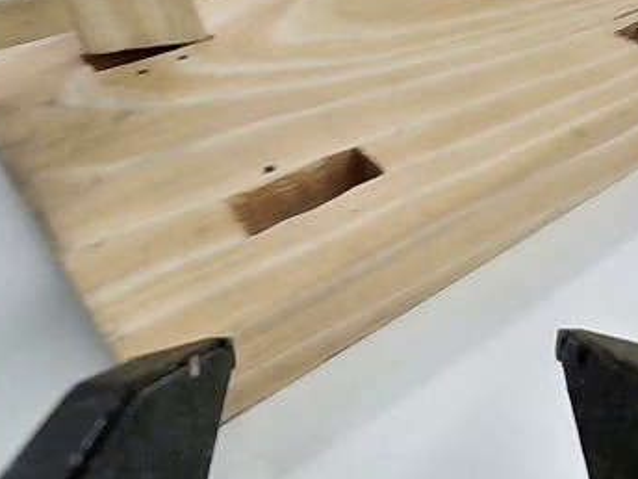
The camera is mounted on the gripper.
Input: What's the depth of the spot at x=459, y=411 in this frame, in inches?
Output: The camera is 5.3 in from the spot at x=459, y=411.
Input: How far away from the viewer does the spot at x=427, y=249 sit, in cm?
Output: 14.8 cm from the camera.
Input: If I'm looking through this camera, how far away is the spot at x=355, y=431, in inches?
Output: 5.3 in.
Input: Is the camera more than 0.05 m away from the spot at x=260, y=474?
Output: yes
